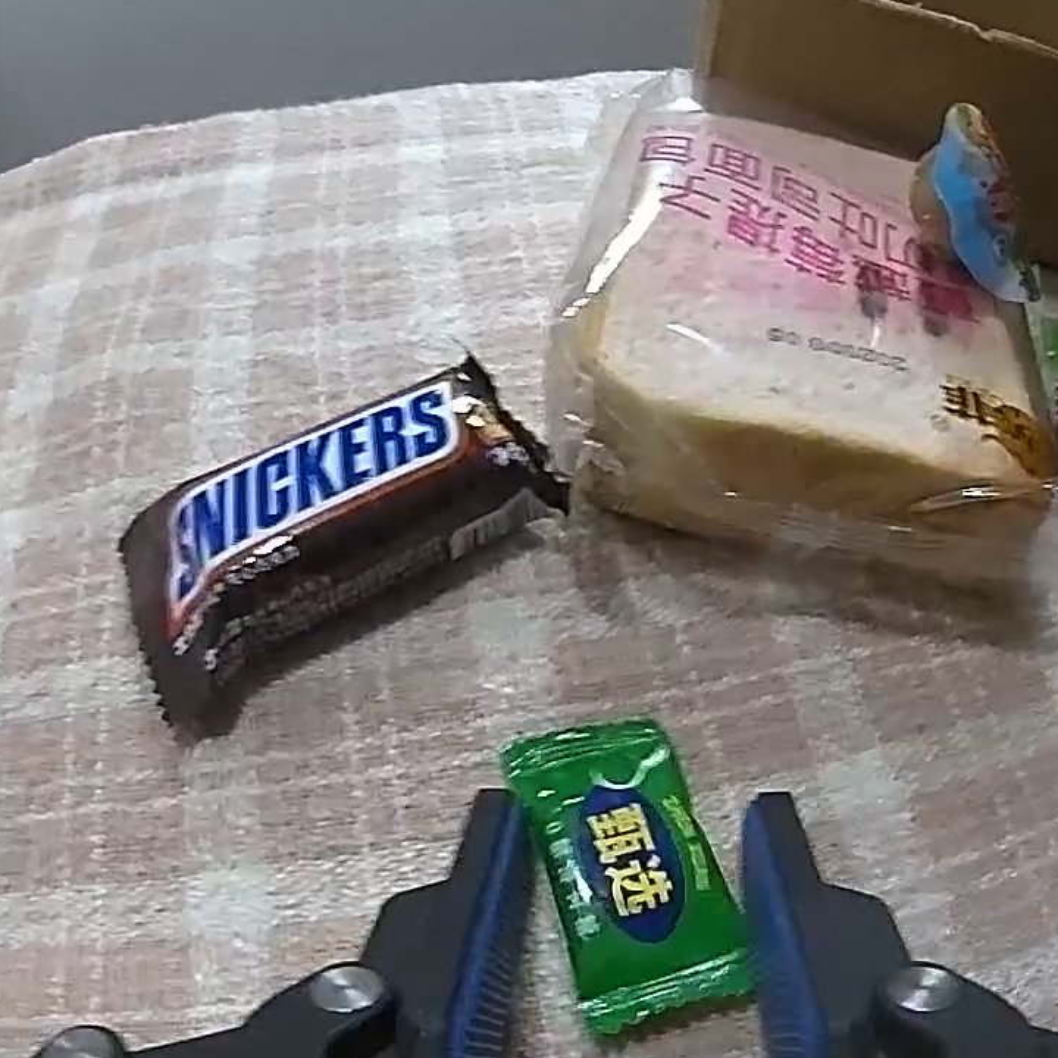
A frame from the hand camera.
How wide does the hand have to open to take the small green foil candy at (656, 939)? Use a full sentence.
The real-world width of the small green foil candy at (656, 939) is close to 2.2 centimeters.
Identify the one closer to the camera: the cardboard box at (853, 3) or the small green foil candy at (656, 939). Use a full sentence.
Between the small green foil candy at (656, 939) and the cardboard box at (853, 3), the nearer to the camera turns out to be the small green foil candy.
